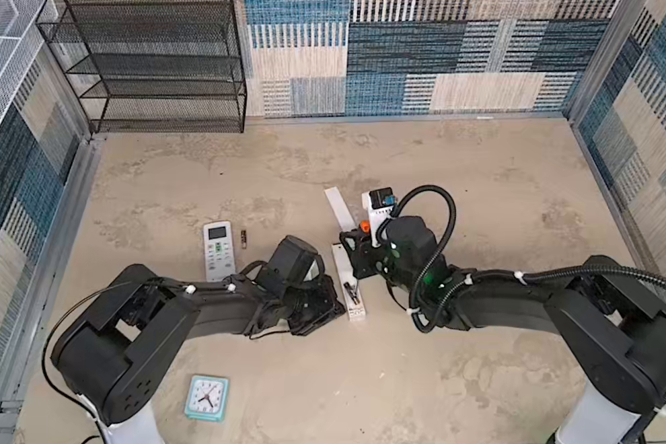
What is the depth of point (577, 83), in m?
1.23
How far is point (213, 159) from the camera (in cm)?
116.8
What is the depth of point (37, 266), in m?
1.04
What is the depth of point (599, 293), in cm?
54.5
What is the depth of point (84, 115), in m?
1.24
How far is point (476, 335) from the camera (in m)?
0.90
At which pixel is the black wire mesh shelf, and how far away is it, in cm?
(140, 56), 112.9 cm
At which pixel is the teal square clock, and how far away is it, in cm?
(206, 395), 81.5 cm
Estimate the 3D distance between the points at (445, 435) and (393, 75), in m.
0.76
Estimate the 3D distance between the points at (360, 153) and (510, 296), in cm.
63.9
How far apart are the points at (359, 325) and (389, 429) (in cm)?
17.3
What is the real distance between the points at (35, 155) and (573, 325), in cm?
101.6
